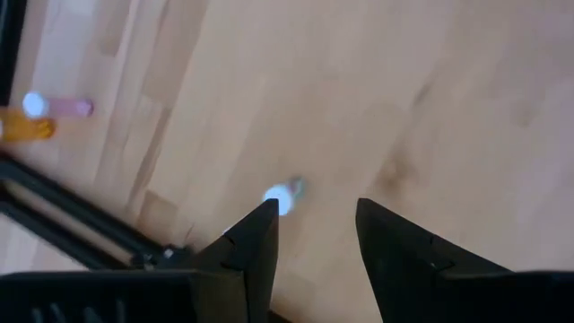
<question>Would the small bottle at (21, 129) survive a crop that discards the right half of the image?
A) no B) yes</question>
<answer>B</answer>
<question>To centre the small bottle at (21, 129) in the next shot, should the wrist yaw left or right?
A) left B) right</question>
<answer>A</answer>
